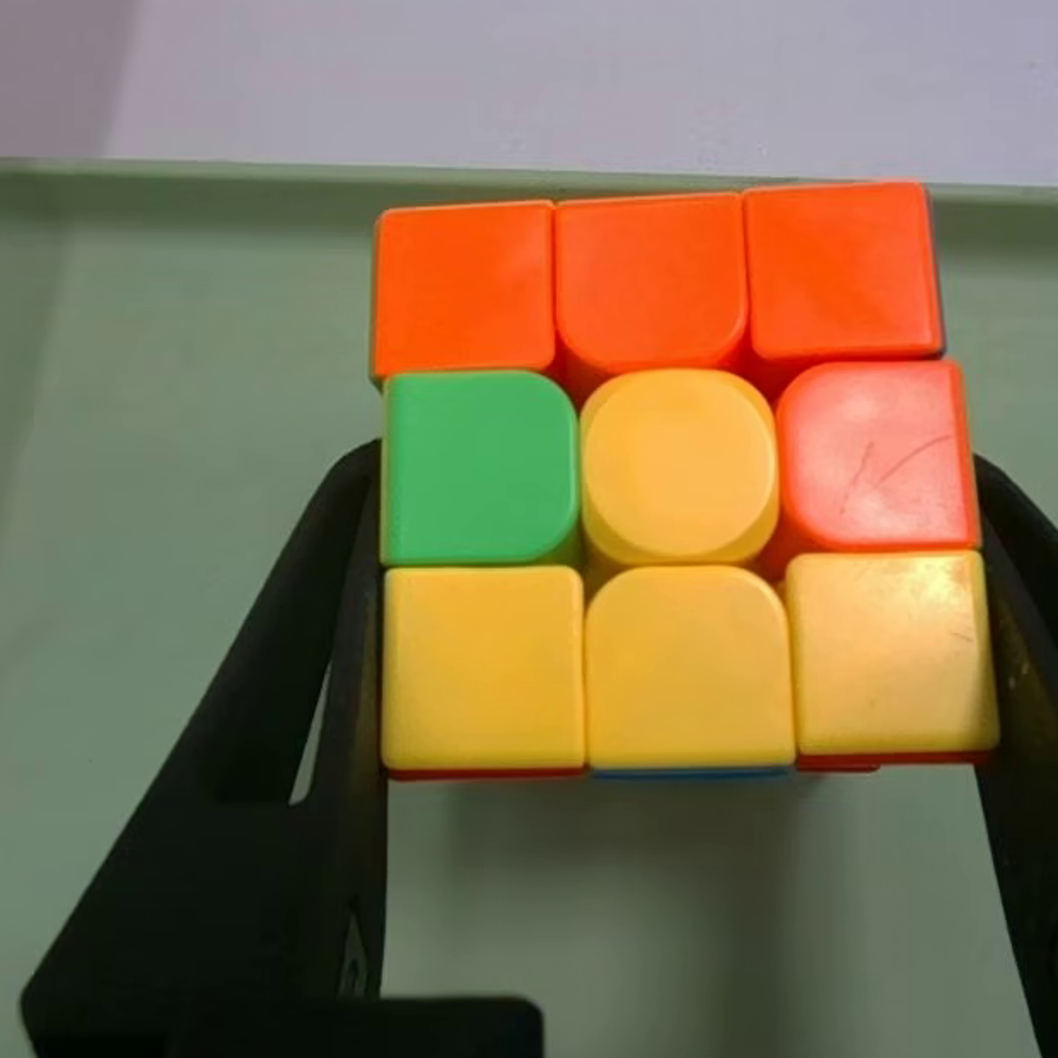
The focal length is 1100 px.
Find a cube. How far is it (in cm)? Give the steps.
Pixel: (681, 466)
Edges: (581, 470), (777, 464)
Size in the image = sqrt((777 - 581)^2 + (470 - 464)^2) = 196 px
Actual size: about 1.9 cm
Depth = focal length * actual size / size in the image = 1100 * 1.9 / 196 = 10.7 cm
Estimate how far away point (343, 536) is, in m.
0.11
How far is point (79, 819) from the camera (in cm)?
16.2
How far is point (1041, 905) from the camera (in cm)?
9.4
